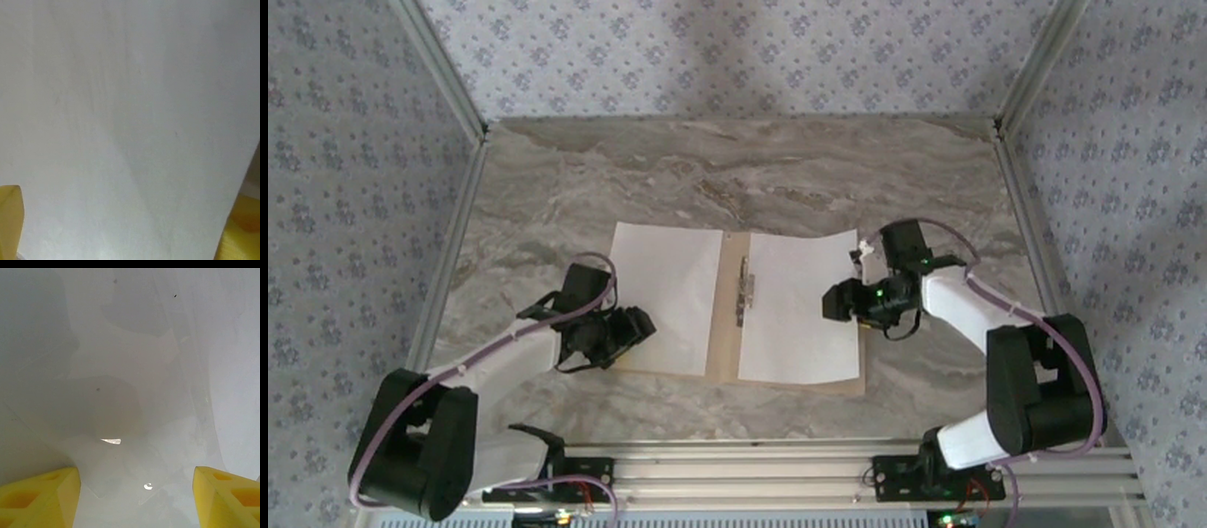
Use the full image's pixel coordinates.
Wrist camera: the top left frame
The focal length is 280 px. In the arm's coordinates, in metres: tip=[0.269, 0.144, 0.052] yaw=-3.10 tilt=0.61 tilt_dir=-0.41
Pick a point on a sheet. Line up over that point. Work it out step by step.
Sheet: pixel (103, 75)
Spot straight below the gripper: (146, 154)
Gap right in the picture: about -0.021 m
Gap up in the picture: about 0.035 m
Picture right, in the arm's axes = (cos(yaw), sin(yaw)) = (cos(-3.10), sin(-3.10)) = (-0.999, -0.042)
Picture up, in the arm's axes = (-sin(yaw), cos(yaw)) = (0.042, -0.999)
Move = gap right * picture right + gap up * picture up = -0.021 * (-0.999, -0.042) + 0.035 * (0.042, -0.999) = (0.022, -0.034) m
New position = tip + move = (0.269, 0.144) + (0.022, -0.034) = (0.291, 0.110) m
Length of the move = sqrt(0.022^2 + (-0.034)^2) = 0.040 m
Lined up before the move (within 0.02 m)? 0.040 >= 0.02, so no
